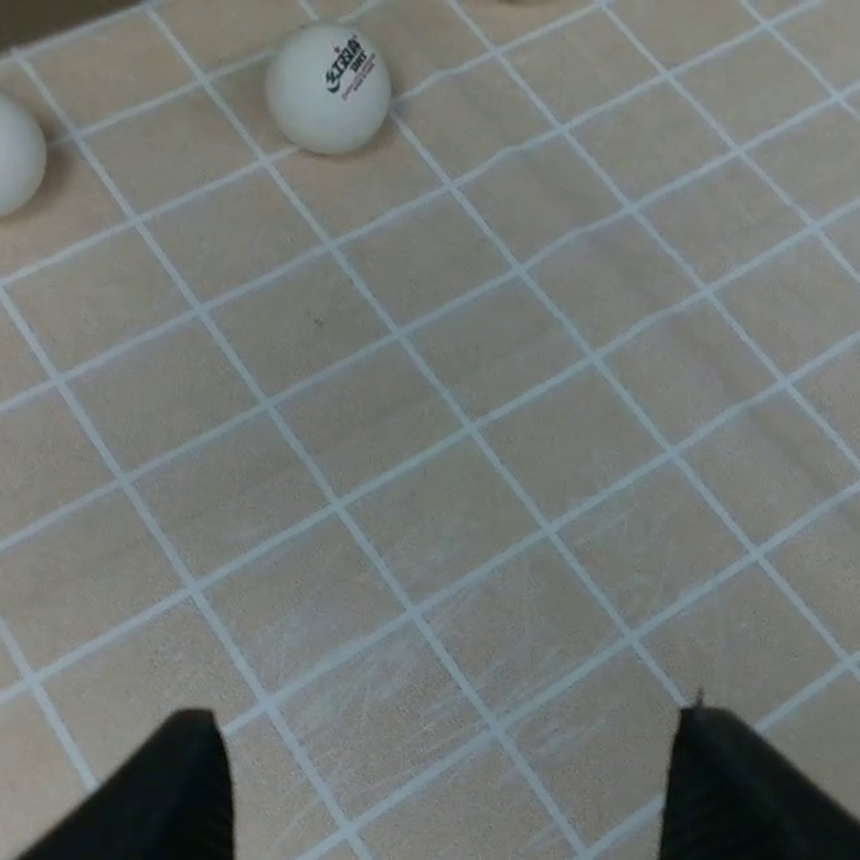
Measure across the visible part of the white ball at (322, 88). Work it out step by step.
Real span ~ 4.0 cm
Opposite edges: (266, 88), (391, 88)
Apparent span = 391 - 266 = 125 px
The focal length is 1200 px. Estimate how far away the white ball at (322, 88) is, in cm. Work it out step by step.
Depth = focal length * real span / apparent span = 1200 * 4.0 / 125 = 38.4 cm
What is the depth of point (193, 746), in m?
0.104
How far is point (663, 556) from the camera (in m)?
0.354
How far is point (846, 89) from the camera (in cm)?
43.9
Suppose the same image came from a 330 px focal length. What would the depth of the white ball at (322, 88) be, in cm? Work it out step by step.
Depth = focal length * real span / apparent span = 330 * 4.0 / 125 = 10.6 cm
